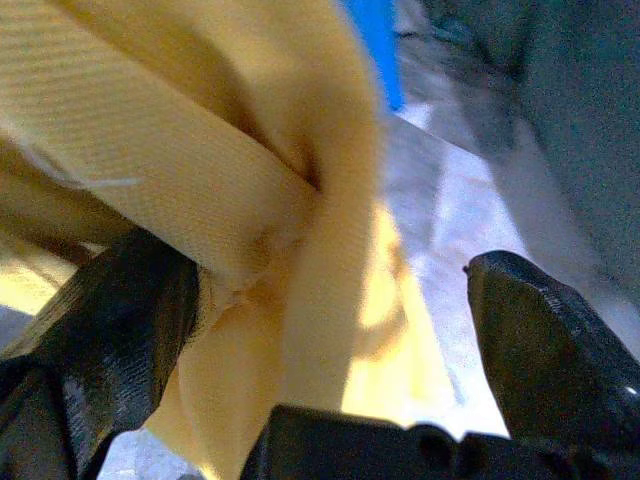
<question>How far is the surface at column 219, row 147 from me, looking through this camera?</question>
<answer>6.6 cm</answer>
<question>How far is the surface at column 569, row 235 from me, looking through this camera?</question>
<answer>82.9 cm</answer>
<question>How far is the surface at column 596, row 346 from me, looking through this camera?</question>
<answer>6.6 cm</answer>
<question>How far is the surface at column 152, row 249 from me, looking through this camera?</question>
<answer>7.0 cm</answer>
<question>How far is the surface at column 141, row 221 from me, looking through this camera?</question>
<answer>6.9 cm</answer>
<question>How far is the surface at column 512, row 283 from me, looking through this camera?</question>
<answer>8.4 cm</answer>
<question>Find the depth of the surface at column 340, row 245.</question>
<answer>7.5 cm</answer>
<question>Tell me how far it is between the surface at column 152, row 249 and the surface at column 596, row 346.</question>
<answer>7.6 cm</answer>
